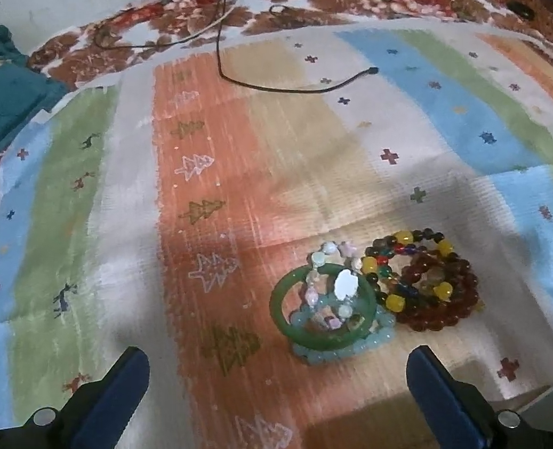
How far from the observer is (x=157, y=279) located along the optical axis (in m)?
0.25

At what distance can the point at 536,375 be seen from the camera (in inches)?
6.84

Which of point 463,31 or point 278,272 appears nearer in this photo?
point 278,272

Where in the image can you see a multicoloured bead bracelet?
[400,250]

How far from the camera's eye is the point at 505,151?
0.31 m

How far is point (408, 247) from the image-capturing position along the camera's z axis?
0.25 m

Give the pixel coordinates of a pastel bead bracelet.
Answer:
[338,260]

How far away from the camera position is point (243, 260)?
261 millimetres

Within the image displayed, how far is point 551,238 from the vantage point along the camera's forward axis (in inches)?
9.50

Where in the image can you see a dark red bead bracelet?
[458,303]

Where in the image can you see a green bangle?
(281, 313)

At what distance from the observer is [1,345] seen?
225 mm

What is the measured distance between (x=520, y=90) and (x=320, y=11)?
0.42 meters

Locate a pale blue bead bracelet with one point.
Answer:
(328, 355)

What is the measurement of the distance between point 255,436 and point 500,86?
0.58m

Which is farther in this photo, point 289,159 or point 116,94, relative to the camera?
point 116,94

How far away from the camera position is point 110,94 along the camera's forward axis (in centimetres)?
45.4

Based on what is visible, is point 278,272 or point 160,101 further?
point 160,101

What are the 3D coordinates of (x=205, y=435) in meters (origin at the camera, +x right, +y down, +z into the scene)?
(-0.047, 0.136, 0.177)

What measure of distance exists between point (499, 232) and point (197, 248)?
0.888ft

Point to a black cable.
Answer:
(288, 91)

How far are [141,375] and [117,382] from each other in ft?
0.05

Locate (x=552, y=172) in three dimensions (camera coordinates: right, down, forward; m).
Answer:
(0.333, -0.075, 0.290)
